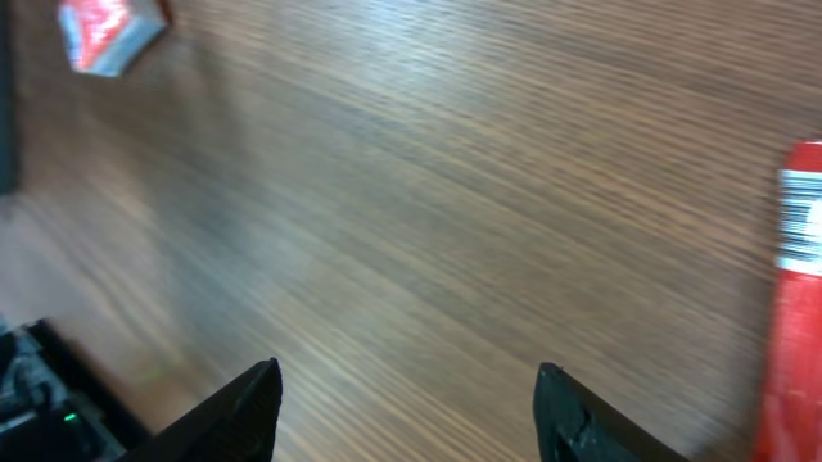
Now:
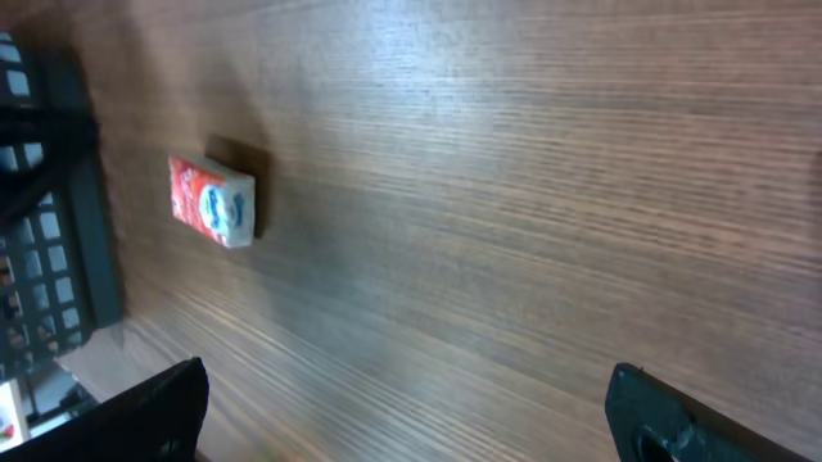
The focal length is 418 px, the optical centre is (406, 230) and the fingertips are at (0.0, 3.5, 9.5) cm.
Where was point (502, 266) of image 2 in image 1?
[458, 208]
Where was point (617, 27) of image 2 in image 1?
out of view
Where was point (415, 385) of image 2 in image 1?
[339, 315]
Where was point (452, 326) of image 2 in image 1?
[391, 261]
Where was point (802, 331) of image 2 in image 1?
[718, 317]
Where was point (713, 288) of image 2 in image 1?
[655, 265]
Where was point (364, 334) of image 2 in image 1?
[293, 252]
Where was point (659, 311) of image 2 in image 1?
[600, 279]
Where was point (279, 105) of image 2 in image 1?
out of view
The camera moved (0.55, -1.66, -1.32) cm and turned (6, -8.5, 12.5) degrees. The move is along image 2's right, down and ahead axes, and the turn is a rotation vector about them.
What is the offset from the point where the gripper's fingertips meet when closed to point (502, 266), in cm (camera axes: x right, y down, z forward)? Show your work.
In image 1: (458, 208)
Lens distortion: small
With the camera's turn undone = (458, 208) rotated by (-6, 8.5, -12.5) degrees = (521, 234)
Parallax in y = 234 − 266 = -32 px
Pixels from centre = 234 − 230 = 4 px
Depth = (focal length × move down − pixels from centre × move ahead) ÷ parallax = (418 × (-1.66) − 4 × (-1.32)) ÷ (-32) = (-693.88 − (-5.28)) ÷ (-32) = -688.6 ÷ (-32) = 21.5 cm
Right of the camera = (x − centre x) × depth ÷ focal length = (502 − 406) × 21.5 ÷ 418 = 4.9 cm
Down from the camera = (y − centre y) × depth ÷ focal length = (266 − 230) × 21.5 ÷ 418 = 1.9 cm
Offset = (right, down, depth) − fingertips = (4.9, 1.9, 21.5) − (0.0, 3.5, 9.5) = (4.9, -1.6, 12.0) cm
If I closed now, would that point be between the fingertips? no
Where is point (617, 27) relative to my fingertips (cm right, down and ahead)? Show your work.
In image 1: out of view, so can't triangulate
Depth by eye ≈ 16.1 cm
Right of the camera = (x − centre x) × depth ÷ focal length = (617 − 406) × 16.1 ÷ 418 = 8.1 cm
Down from the camera = (y − centre y) × depth ÷ focal length = (27 − 230) × 16.1 ÷ 418 = -7.8 cm
Offset = (right, down, depth) − fingertips = (8.1, -7.8, 16.1) − (0.0, 3.5, 9.5) = (8.1, -11.3, 6.6) cm
If I closed now, would that point be between the fingertips? no
